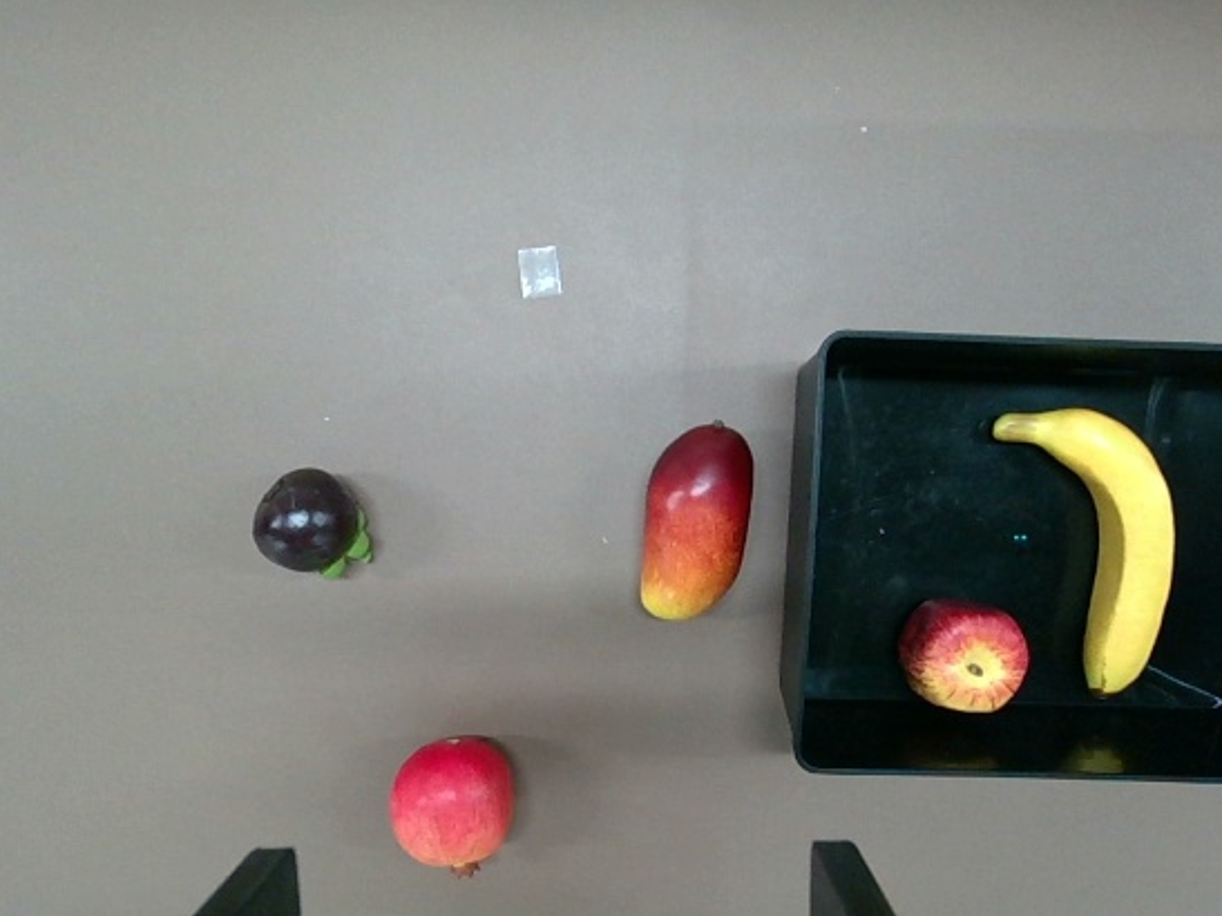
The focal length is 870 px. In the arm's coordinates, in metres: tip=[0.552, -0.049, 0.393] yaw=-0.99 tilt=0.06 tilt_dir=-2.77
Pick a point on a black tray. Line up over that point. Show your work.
Black tray: at (832, 552)
Where the gripper would land: (607, 540)
Offset right in the picture: about 0.145 m
Offset up in the picture: about -0.012 m
Picture right, in the arm's axes = (cos(yaw), sin(yaw)) = (cos(-0.99), sin(-0.99)) = (0.549, -0.836)
Picture up, in the arm's axes = (-sin(yaw), cos(yaw)) = (0.836, 0.549)
Move = offset right * picture right + offset up * picture up = 0.145 * (0.549, -0.836) + (-0.012) * (0.836, 0.549) = (0.070, -0.128) m
Target = tip + move = (0.552, -0.049) + (0.070, -0.128) = (0.622, -0.177) m
Length of the move = sqrt(0.070^2 + (-0.128)^2) = 0.146 m
Lined up before moving (within 0.02 m)? 0.146 >= 0.02, so no
